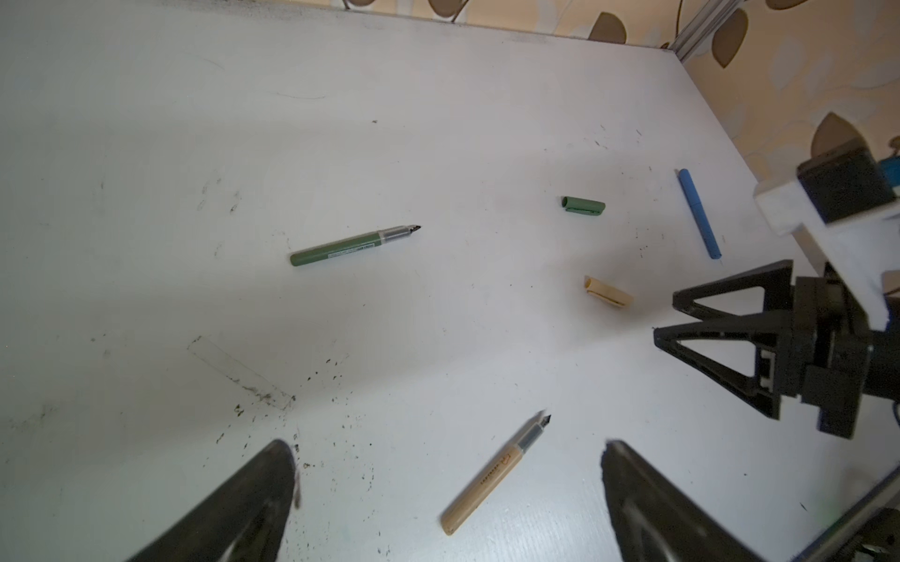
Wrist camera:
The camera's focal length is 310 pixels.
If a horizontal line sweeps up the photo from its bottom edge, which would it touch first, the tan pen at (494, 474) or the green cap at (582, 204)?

The tan pen.

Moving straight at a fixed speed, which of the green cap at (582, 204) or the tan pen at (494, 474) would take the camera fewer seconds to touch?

The tan pen.

